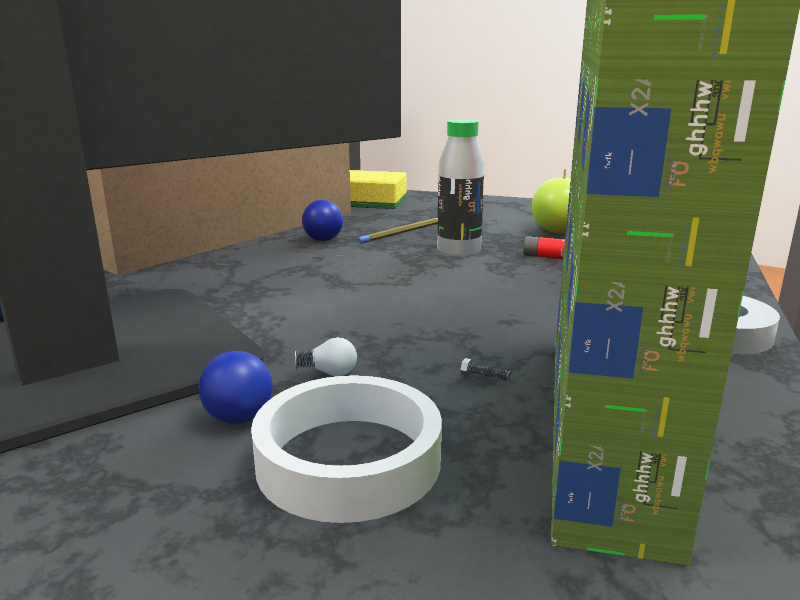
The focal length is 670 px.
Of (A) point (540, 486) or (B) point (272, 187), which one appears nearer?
(A) point (540, 486)

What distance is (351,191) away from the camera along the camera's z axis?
0.84 m

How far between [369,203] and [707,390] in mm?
633

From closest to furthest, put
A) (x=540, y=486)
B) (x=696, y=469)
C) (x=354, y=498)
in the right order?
(x=696, y=469), (x=354, y=498), (x=540, y=486)

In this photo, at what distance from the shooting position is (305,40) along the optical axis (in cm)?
46.3

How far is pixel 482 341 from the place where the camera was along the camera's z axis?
47.4 centimetres

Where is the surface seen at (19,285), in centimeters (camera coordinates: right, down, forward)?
(-21.4, -0.8, 37.8)

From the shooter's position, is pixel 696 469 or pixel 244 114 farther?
pixel 244 114

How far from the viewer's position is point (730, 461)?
1.117 feet

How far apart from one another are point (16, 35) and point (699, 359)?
1.168 feet

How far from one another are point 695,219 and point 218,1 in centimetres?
33.2

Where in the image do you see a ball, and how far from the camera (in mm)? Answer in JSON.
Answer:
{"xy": [322, 220], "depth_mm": 680}

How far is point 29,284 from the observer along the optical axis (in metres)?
0.38

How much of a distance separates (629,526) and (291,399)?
17.5 cm

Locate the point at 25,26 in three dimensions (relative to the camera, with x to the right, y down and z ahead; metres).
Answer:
(-0.192, -0.140, 0.344)

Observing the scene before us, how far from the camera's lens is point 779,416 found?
0.38m

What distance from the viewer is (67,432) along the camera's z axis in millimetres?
365

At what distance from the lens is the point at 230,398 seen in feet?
1.16
